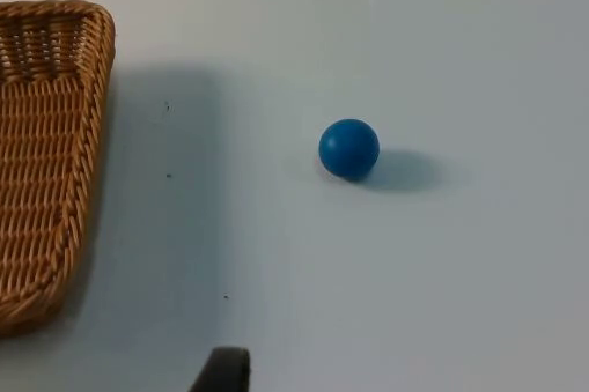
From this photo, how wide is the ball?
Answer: Best guess: 4.5 centimeters.
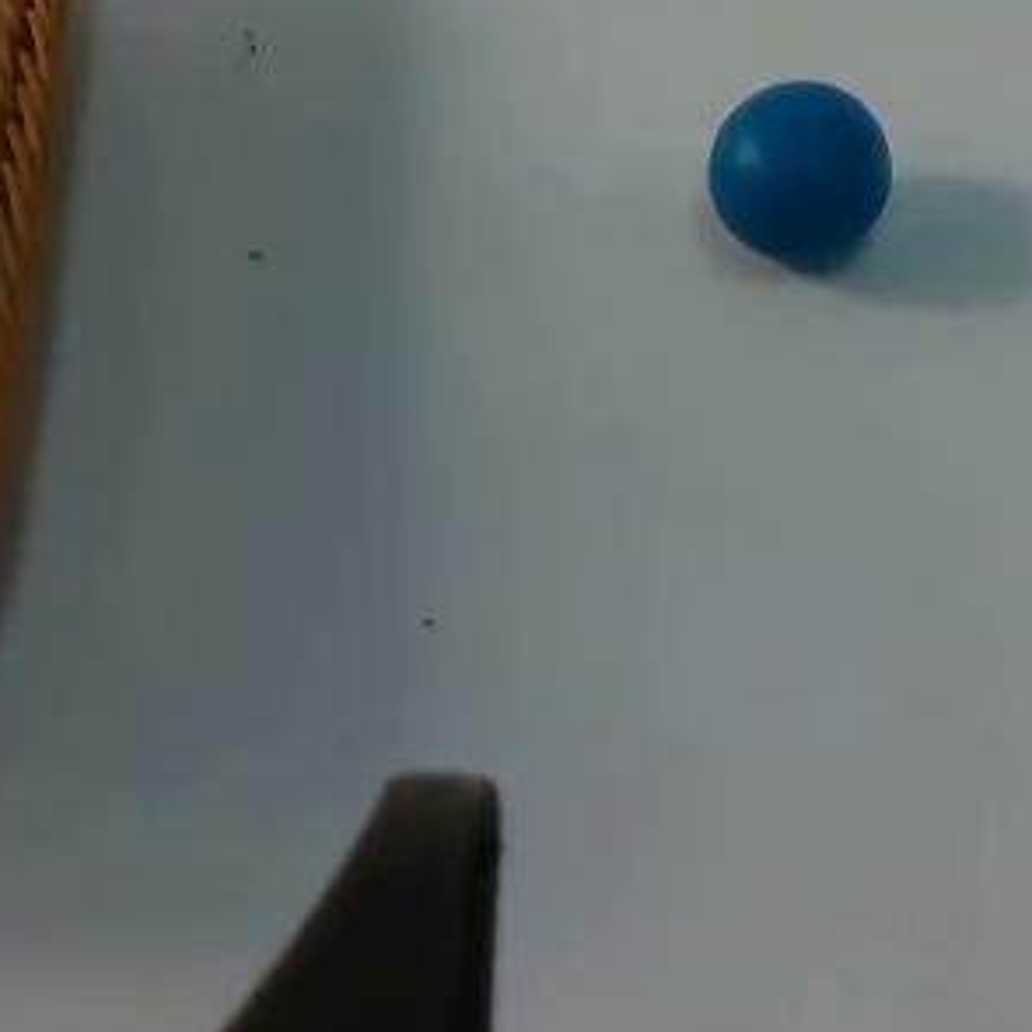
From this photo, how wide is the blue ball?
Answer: Best guess: 4.5 centimeters.
